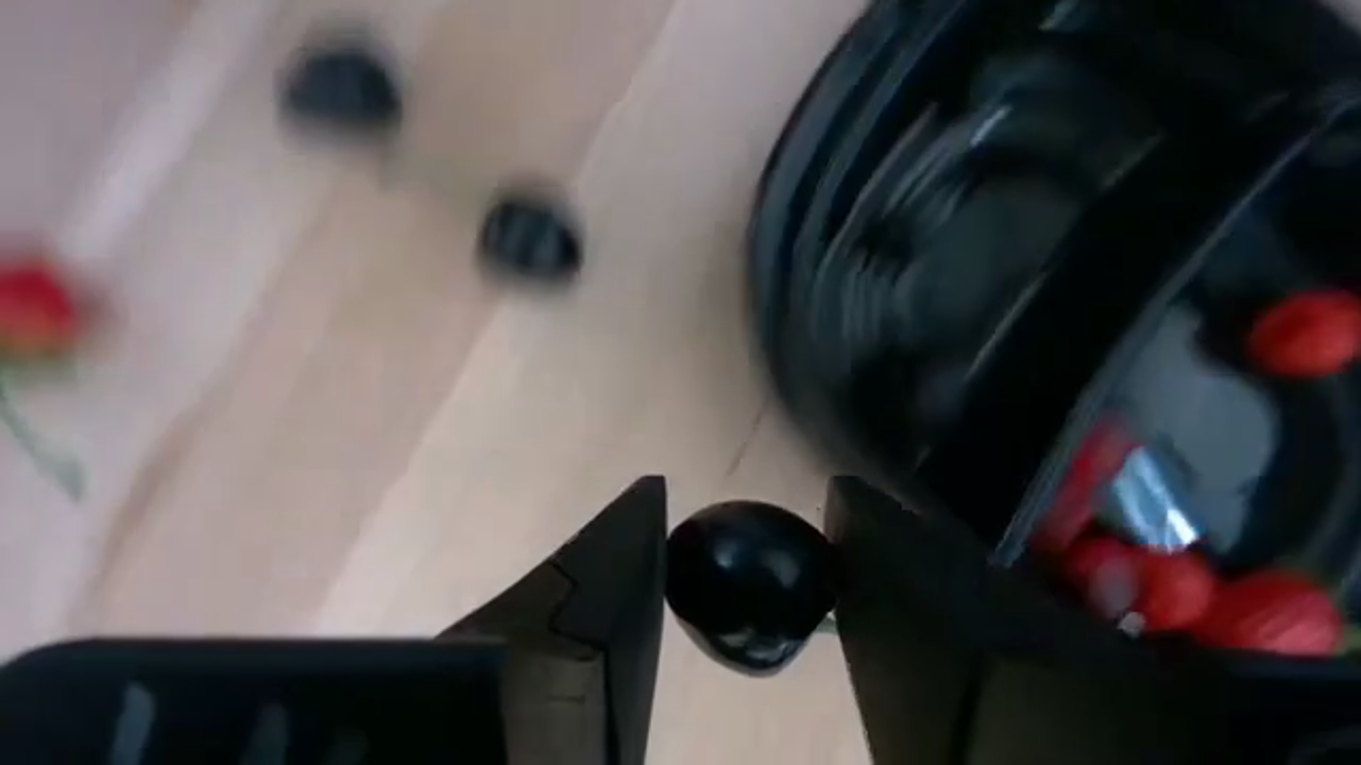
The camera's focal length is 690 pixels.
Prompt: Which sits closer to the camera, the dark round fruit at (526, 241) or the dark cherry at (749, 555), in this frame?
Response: the dark cherry

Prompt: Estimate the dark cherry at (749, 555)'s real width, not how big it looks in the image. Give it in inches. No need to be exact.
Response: around 1 inch

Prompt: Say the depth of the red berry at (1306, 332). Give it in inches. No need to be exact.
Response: around 7 inches

